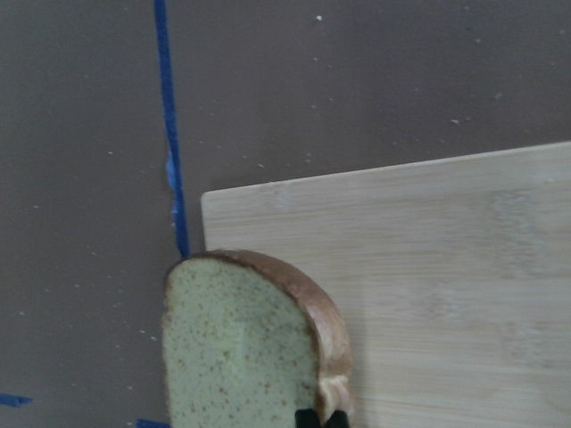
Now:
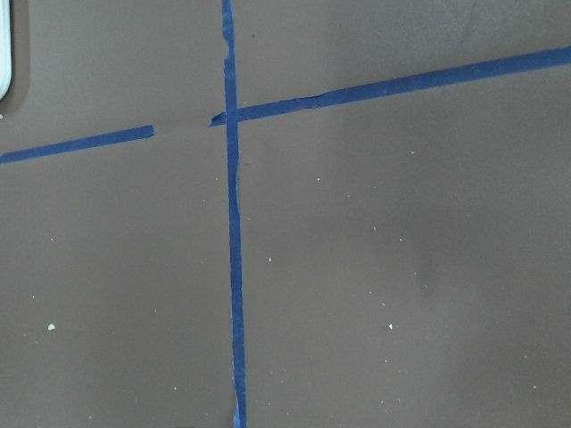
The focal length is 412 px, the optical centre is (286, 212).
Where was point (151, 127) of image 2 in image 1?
out of view
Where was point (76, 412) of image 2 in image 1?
[23, 205]
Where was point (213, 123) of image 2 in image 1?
out of view
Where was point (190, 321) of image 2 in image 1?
[119, 77]
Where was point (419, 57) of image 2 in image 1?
out of view
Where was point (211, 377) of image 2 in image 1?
[143, 131]
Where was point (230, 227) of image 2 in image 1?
out of view
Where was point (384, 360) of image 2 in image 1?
[314, 58]
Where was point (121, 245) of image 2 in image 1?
[49, 18]
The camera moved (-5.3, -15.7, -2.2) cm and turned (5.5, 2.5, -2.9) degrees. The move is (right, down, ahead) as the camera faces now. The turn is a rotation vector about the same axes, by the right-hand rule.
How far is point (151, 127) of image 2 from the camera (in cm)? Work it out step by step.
Same point in image 1: out of view, so can't triangulate
Estimated depth ≈ 34.0 cm
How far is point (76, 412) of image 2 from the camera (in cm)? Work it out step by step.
Same point in image 1: (23, 205)
Lens distortion: small
Without the rotation = (23, 205) rotated by (-5.5, -2.5, 2.9) degrees = (-4, 231)
Parallax in y = 231 − 412 = -181 px
Pixels from centre = 231 − 212 = 19 px
Depth = (focal length × move down − pixels from centre × move ahead) / parallax = (412 × (-15.7) − 19 × (-2.2)) / (-181) = (-6468.4 − (-41.8)) / (-181) = -6426.6 / (-181) = 35.5 cm
